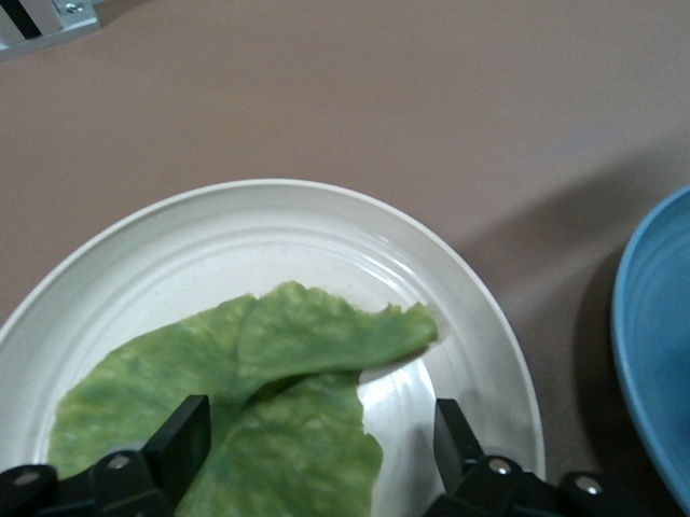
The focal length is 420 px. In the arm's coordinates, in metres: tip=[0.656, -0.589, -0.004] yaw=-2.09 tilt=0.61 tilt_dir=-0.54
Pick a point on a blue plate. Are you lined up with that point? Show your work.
Blue plate: at (652, 280)
Going straight down, the gripper lands at: (322, 420)
Error right in the picture ≈ 0.148 m
Error up in the picture ≈ 0.056 m
Picture right, in the arm's axes = (cos(yaw), sin(yaw)) = (cos(-2.09), sin(-2.09)) = (-0.496, -0.868)
Picture up, in the arm's axes = (-sin(yaw), cos(yaw)) = (0.868, -0.496)
Move = error right × picture right + error up × picture up = 0.148 × (-0.496, -0.868) + 0.056 × (0.868, -0.496) = (-0.025, -0.156) m
Goal = tip + move = (0.656, -0.589) + (-0.025, -0.156) = (0.631, -0.745) m
Distance to move = √((-0.025)² + (-0.156)²) = 0.158 m
Lined up (within 0.02 m)? 0.158 ≥ 0.02, so no
